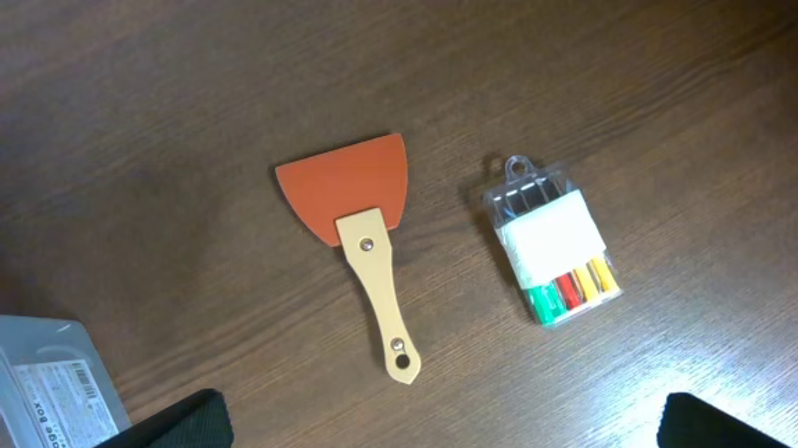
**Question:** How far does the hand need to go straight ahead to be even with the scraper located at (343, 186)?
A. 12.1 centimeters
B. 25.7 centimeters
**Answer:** B

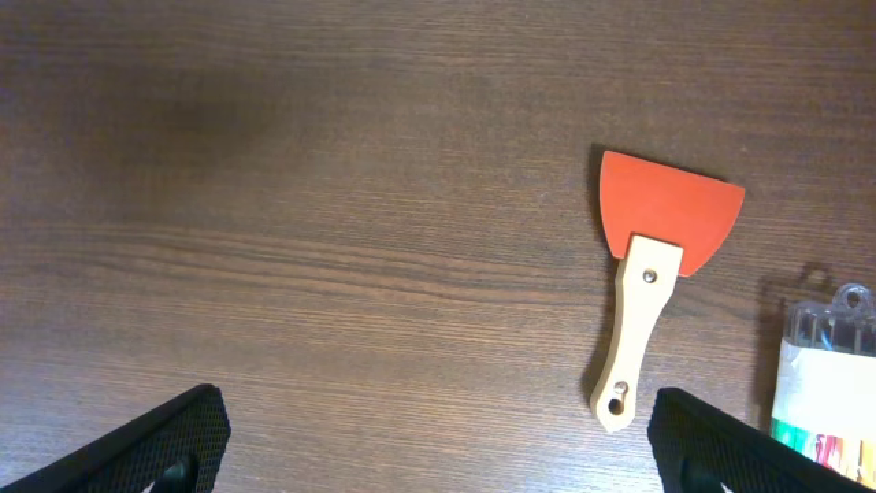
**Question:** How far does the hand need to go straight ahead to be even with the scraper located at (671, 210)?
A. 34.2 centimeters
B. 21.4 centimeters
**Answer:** B

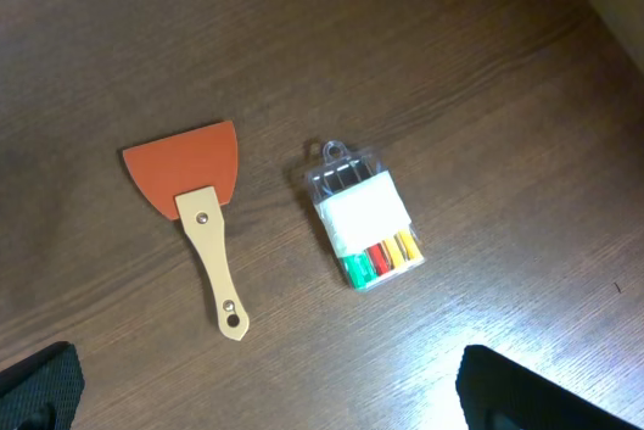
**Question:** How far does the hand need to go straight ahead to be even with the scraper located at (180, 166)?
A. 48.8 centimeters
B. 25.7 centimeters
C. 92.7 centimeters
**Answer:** B

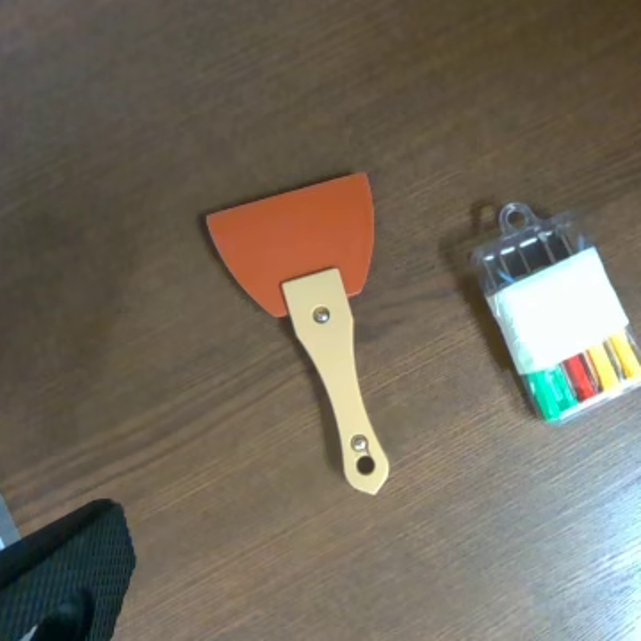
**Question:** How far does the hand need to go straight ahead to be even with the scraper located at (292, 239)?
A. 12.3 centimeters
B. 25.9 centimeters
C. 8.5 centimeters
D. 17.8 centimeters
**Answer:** B

